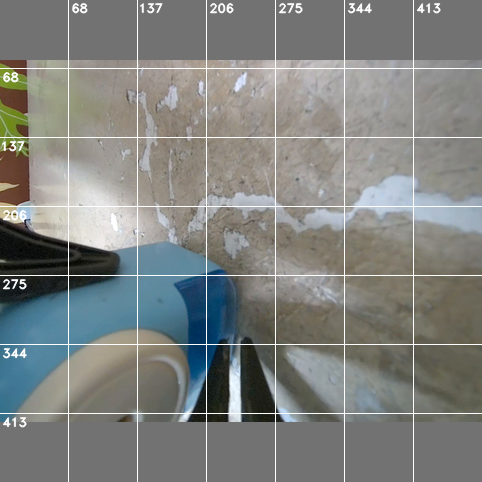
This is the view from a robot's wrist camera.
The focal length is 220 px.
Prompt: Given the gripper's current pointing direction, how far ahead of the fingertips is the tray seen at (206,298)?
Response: Looks like 7mm.

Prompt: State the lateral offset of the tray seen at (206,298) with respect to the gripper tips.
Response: I'd say 11mm to the left.

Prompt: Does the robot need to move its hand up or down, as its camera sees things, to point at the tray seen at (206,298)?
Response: In the picture, up.

